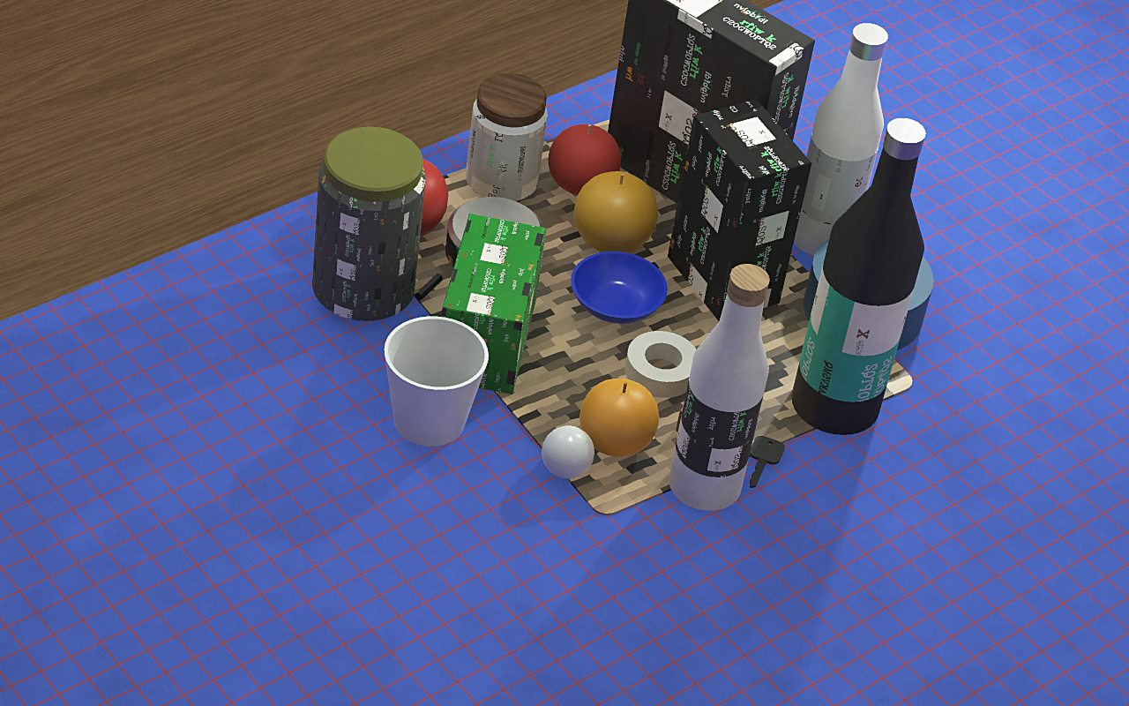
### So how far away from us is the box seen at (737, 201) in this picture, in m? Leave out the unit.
2.2

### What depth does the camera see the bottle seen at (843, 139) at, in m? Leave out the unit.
2.3

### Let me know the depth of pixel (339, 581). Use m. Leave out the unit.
2.0

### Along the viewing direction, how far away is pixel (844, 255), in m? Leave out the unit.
2.1

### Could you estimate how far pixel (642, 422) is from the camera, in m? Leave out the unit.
2.1

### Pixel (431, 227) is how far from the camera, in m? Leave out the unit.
2.3

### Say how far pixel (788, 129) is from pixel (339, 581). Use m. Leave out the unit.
0.6

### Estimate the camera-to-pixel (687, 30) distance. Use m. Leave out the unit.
2.3

